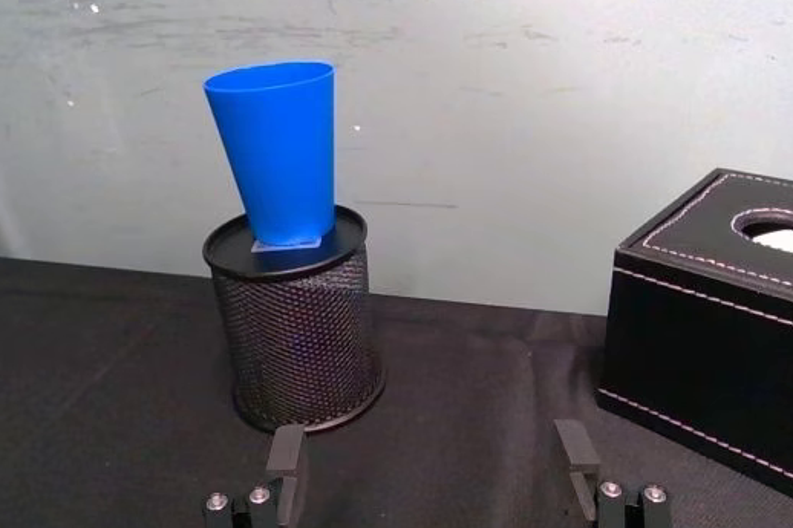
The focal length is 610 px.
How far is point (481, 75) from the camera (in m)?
0.605
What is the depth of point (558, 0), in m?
0.549
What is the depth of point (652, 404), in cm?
29.6
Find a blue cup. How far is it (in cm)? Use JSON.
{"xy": [271, 109], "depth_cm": 26.9}
